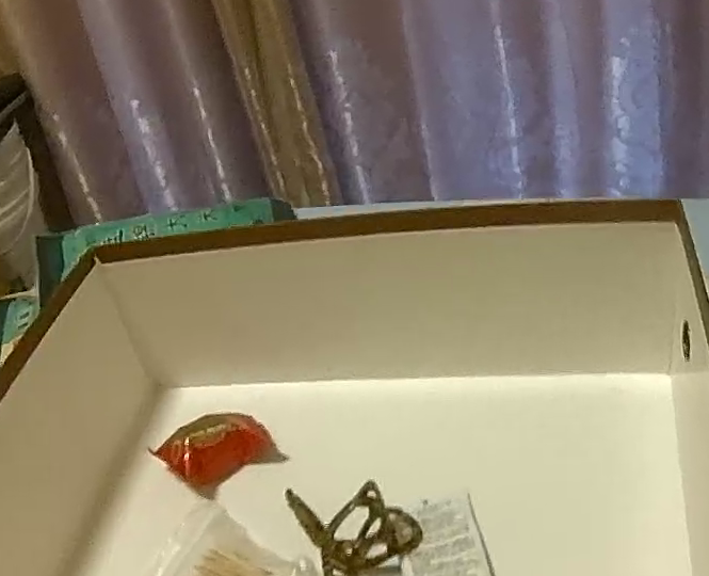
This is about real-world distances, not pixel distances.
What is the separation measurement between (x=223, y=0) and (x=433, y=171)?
0.497m

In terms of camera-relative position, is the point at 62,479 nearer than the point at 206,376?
Yes

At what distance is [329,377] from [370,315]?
2.25 inches

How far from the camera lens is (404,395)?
46.9 cm

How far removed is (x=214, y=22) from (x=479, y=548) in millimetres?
1253

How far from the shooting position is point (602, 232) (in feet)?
1.292

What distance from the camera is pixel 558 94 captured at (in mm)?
1386

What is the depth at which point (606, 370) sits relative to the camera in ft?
1.458

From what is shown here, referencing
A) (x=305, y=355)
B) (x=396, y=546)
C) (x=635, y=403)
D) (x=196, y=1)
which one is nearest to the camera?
(x=396, y=546)

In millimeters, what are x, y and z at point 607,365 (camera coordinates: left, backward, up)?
(-143, -443, -41)

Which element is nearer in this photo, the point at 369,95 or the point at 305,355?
the point at 305,355

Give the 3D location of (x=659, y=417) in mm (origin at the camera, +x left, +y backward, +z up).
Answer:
(-165, -413, -65)

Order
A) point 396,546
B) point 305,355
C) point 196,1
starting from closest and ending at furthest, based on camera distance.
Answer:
1. point 396,546
2. point 305,355
3. point 196,1

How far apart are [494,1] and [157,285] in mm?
1026

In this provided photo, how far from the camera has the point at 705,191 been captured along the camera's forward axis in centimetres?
144.6

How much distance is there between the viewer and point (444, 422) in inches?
17.47

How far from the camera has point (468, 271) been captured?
42.4 centimetres

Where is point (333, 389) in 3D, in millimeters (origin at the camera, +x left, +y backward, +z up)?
(13, -485, -61)

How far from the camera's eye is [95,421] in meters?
0.445

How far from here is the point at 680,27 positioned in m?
1.277

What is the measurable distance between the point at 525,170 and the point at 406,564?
1217 millimetres

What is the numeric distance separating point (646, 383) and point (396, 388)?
0.146 metres
